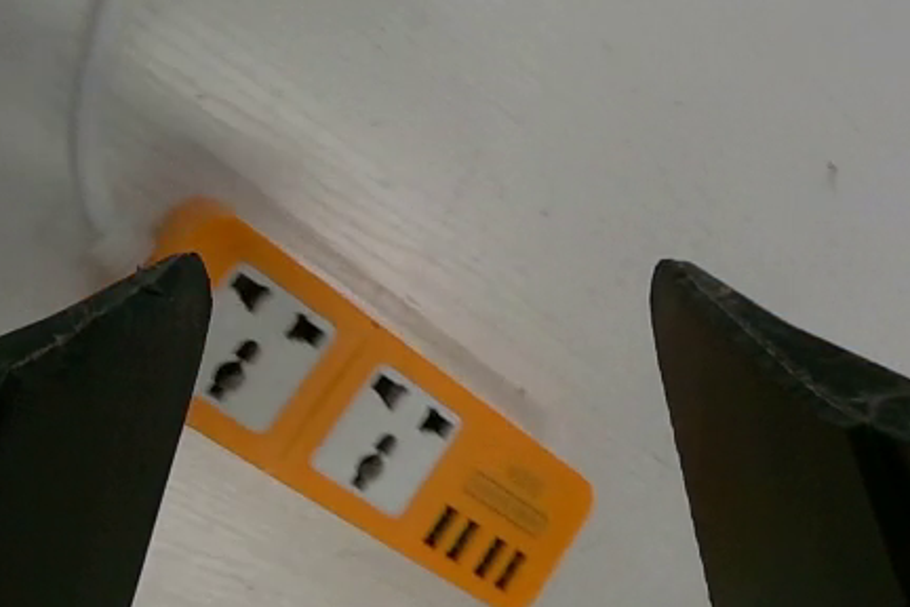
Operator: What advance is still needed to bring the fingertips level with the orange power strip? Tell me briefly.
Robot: Roughly 0.010 metres ahead of the tips.
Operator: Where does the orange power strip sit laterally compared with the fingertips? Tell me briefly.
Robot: Should be 0.019 metres left.
